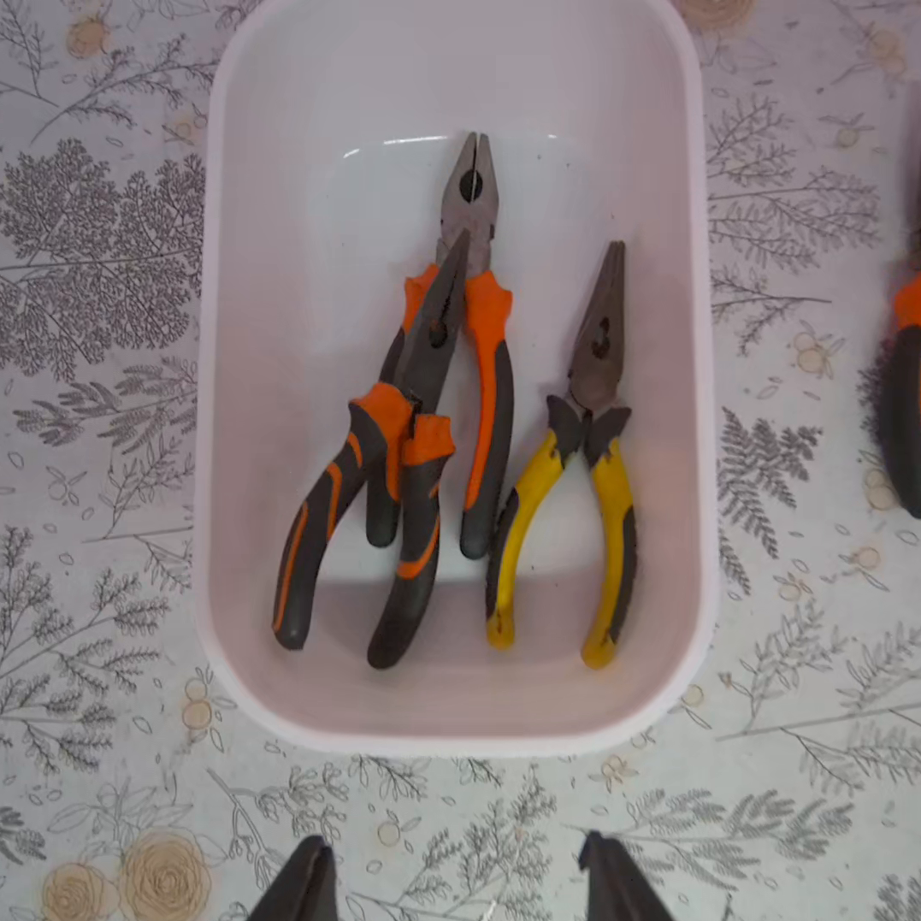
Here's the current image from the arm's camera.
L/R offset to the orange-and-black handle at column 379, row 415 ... left: 1.4 inches
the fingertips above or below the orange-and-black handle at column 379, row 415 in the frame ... below
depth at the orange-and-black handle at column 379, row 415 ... 8.3 inches
